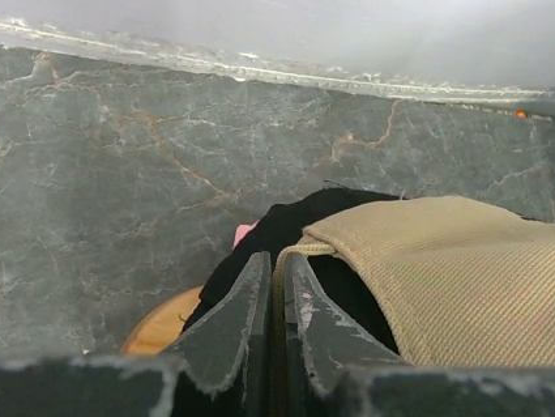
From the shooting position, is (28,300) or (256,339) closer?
(256,339)

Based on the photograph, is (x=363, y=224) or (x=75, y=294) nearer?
(x=363, y=224)

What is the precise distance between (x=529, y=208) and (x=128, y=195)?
0.424 metres

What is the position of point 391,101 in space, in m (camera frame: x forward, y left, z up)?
(0.479, -0.108, 0.102)

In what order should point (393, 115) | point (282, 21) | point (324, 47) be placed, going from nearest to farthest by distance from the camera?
point (282, 21) < point (324, 47) < point (393, 115)

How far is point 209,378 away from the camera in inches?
2.59

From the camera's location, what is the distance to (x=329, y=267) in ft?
0.505

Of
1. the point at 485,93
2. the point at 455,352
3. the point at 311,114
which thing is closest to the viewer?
the point at 455,352

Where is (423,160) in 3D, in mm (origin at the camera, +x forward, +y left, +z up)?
(481, -139, 46)

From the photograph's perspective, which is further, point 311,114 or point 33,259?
point 311,114

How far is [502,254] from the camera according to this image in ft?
0.467

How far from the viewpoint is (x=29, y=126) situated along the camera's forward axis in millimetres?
317

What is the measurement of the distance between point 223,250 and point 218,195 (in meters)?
0.040

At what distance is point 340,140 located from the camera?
0.436 m

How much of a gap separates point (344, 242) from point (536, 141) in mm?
518

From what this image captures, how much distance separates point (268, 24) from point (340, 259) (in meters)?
0.234

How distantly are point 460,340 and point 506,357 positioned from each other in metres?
0.011

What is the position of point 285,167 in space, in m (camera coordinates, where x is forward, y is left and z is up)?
(0.403, -0.006, 0.032)

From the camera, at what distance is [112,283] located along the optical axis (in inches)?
12.61

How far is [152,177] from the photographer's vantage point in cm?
34.8

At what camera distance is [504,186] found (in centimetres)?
53.2

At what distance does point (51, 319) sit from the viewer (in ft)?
0.982

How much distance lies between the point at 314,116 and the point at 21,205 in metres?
0.234
